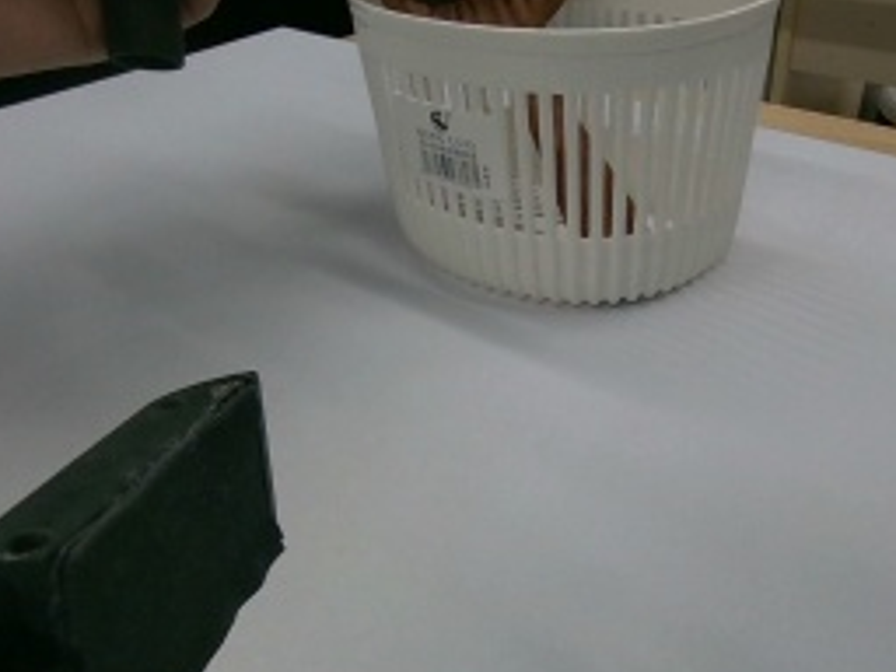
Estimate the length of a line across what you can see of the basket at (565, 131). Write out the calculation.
Physical span ~ 13.7 cm
Opposite edges: (384, 149), (753, 114)
Span in pixels = sqrt((753 - 384)**2 + (149 - 114)**2) = 371 px
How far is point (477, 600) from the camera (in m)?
0.187
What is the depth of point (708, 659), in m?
0.173
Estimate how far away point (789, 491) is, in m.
0.212
